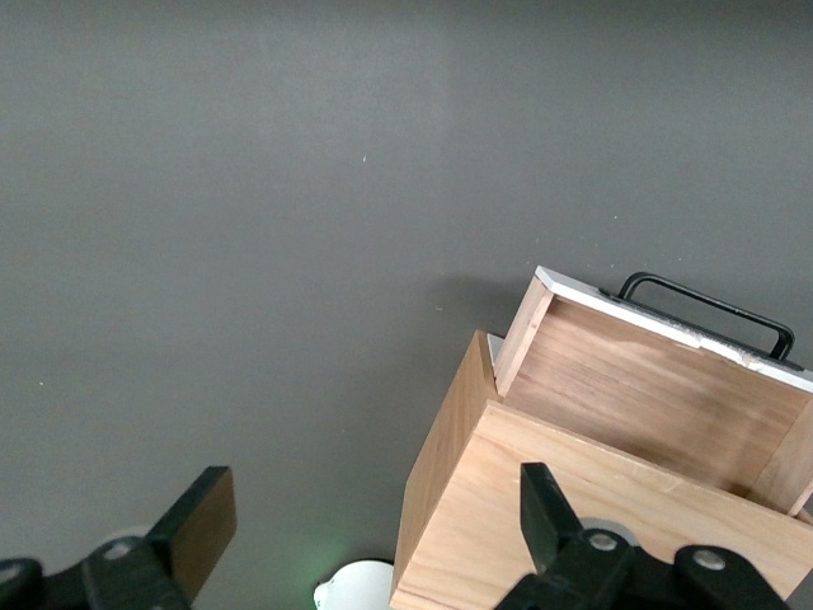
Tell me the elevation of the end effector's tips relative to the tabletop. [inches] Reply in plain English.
I'd estimate 18.6 inches.
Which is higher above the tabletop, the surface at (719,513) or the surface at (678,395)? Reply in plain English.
It's the surface at (719,513).
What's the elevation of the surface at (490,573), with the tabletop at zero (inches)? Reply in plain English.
Its height is 8.5 inches.
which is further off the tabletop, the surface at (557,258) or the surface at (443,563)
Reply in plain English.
It's the surface at (443,563).
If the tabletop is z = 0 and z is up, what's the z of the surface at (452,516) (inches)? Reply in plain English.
Its height is 8.4 inches.
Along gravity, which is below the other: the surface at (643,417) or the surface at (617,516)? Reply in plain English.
The surface at (643,417) is lower.
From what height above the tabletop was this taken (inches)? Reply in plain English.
It's 24.0 inches up.
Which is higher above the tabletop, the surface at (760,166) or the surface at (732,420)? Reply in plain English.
It's the surface at (732,420).
